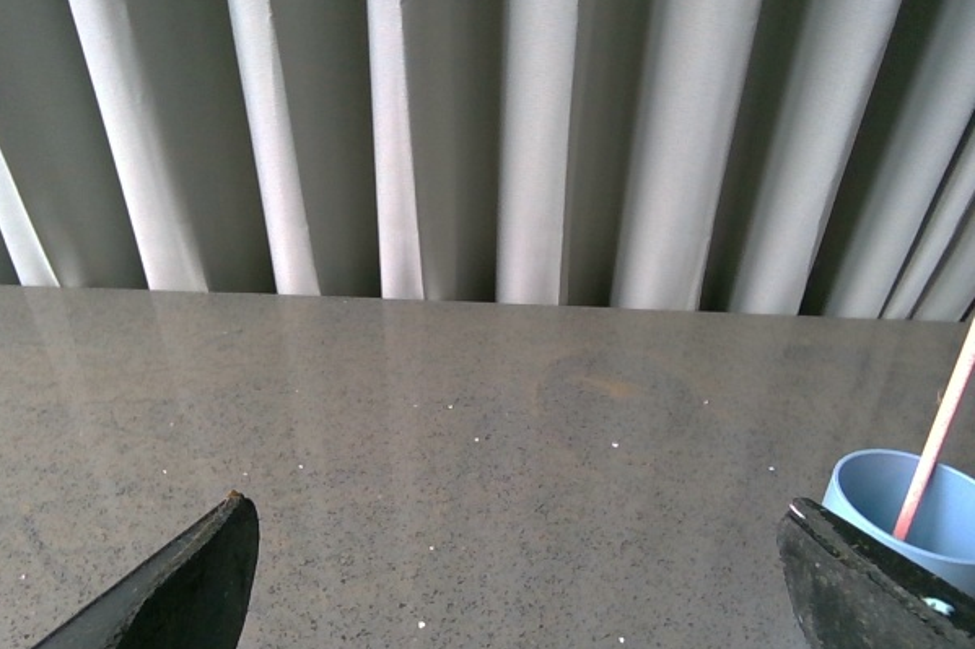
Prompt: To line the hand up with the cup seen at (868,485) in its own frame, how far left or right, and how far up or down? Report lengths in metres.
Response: It's 0.216 m right and 0.154 m down in the gripper's frame.

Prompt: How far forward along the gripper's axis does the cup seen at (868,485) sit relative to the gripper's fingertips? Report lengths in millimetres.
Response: 195 mm or so.

